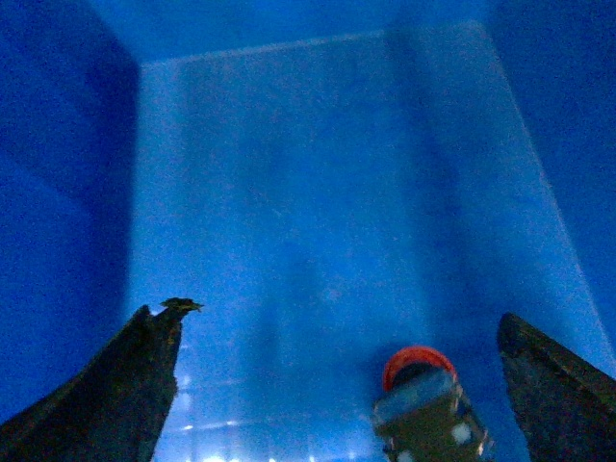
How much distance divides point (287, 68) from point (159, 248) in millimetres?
181

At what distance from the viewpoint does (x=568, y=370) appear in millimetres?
77

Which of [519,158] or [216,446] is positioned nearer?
[216,446]

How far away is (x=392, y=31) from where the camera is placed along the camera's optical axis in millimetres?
325

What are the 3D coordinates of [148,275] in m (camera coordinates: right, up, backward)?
(-0.110, -0.028, -0.263)

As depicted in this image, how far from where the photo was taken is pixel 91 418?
0.217 ft

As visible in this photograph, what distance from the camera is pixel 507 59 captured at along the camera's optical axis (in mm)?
298

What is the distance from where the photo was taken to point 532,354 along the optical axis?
3.39 inches

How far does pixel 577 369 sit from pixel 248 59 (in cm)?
32.4

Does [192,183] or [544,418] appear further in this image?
[192,183]

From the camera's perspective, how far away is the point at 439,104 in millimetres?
300

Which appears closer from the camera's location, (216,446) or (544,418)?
(544,418)

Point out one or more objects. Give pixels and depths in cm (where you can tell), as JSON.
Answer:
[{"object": "blue bin", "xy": [290, 193], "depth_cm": 28.0}, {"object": "red button", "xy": [418, 368]}]

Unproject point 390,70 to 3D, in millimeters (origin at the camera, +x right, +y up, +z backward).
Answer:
(68, 136, -314)

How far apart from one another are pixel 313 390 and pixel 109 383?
175mm

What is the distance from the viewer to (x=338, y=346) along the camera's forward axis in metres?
0.237

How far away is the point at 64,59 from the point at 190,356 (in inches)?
8.66

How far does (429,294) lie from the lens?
245 mm
